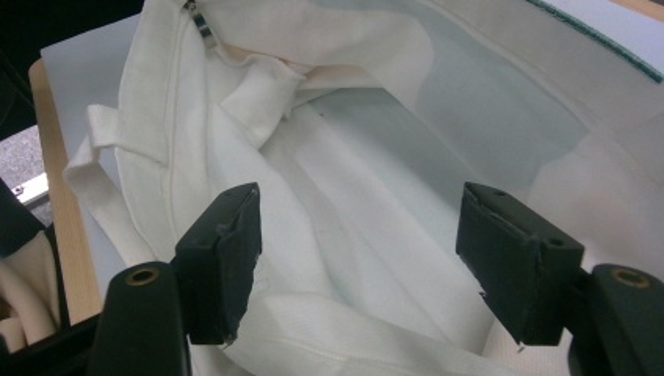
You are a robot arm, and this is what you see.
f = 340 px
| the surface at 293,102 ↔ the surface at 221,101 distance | 64 mm |
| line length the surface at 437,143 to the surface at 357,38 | 95 mm |
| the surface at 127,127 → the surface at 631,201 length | 242 mm |
